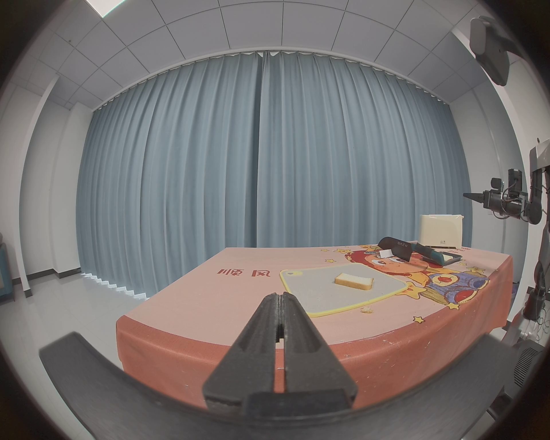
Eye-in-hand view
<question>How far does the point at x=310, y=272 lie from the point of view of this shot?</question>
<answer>14.7 inches</answer>
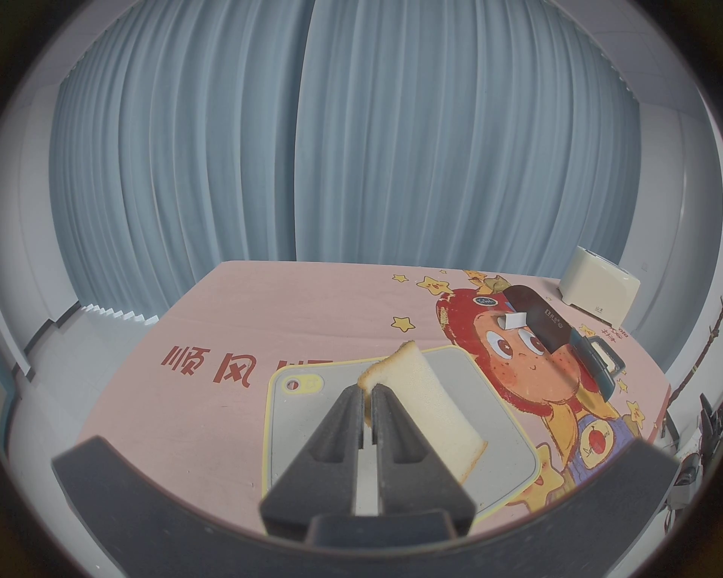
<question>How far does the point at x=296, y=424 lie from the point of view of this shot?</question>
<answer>6.2 inches</answer>
